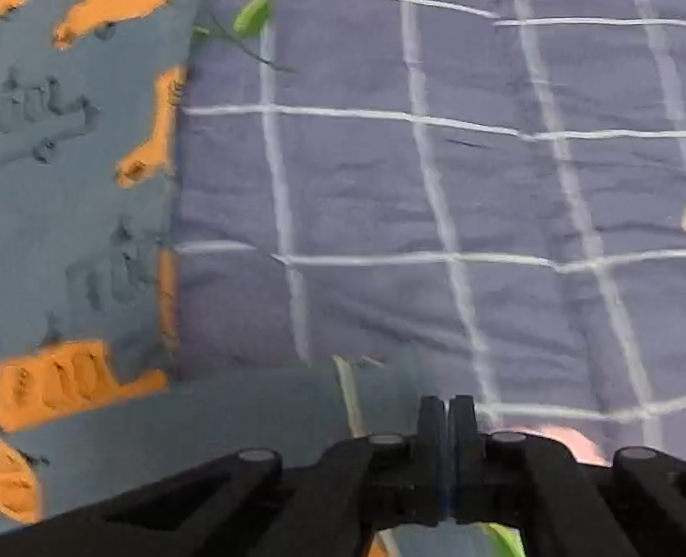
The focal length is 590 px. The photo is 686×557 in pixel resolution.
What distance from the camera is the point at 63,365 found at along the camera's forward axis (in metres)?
0.23

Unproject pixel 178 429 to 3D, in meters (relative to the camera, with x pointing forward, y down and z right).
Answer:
(0.208, 0.055, -0.061)

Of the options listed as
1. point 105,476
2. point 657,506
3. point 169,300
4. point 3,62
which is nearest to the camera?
point 657,506

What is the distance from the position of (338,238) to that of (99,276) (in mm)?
104

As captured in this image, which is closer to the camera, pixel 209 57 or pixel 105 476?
pixel 105 476

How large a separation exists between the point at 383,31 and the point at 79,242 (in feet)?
0.56

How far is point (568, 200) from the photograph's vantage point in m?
0.25

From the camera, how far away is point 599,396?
22.2cm

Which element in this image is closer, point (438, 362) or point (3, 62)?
point (438, 362)

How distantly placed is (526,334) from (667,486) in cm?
16.6

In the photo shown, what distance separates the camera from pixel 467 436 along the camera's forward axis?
0.359ft

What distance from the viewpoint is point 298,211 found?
0.825 ft

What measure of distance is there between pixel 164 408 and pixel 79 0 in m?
0.22

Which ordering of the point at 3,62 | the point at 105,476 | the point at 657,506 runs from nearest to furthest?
the point at 657,506, the point at 105,476, the point at 3,62

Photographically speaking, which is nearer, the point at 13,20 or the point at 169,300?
the point at 169,300

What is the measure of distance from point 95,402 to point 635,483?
0.20 meters

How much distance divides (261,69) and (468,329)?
0.15m

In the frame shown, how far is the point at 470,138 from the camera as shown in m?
0.26

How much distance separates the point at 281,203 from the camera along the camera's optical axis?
0.25 meters

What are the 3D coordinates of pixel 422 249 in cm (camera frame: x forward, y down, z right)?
(24.7, -1.2, 3.3)

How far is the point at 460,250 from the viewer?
247 mm

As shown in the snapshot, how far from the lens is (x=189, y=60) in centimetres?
26.5

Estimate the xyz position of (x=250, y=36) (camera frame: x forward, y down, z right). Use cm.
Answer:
(26.8, -11.5, -4.7)
